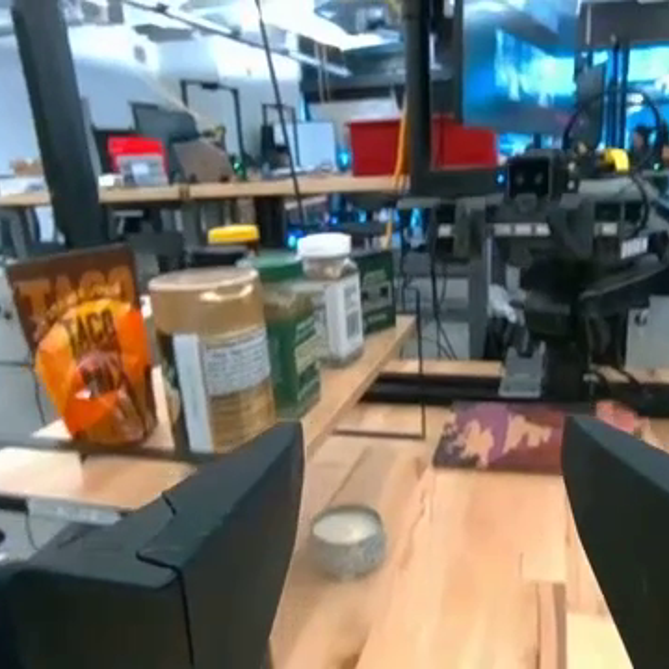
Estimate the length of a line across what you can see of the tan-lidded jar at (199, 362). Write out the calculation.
Real size ≈ 5.4 cm
Edges: (162, 368), (267, 352)
Size in pixels = sqrt((267 - 162)^2 + (368 - 352)^2) = 106 px
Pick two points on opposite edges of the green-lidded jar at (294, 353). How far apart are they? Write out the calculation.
Real size ≈ 10.9 cm
Edges: (268, 254), (309, 408)
Size in pixels = sqrt((309 - 268)^2 + (408 - 254)^2) = 159 px
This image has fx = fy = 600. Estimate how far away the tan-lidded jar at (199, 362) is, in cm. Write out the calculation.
Depth = focal length * real size / size in pixels = 600 * 5.4 / 106 = 30.6 cm
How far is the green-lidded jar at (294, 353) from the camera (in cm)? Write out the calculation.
Depth = focal length * real size / size in pixels = 600 * 10.9 / 159 = 41.1 cm
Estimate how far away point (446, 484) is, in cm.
59.9
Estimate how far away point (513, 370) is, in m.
0.835
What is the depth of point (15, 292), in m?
0.329
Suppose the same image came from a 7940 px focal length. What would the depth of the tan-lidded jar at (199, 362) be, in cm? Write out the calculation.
Depth = focal length * real size / size in pixels = 7940 * 5.4 / 106 = 404.5 cm
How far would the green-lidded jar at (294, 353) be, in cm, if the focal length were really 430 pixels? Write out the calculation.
Depth = focal length * real size / size in pixels = 430 * 10.9 / 159 = 29.5 cm
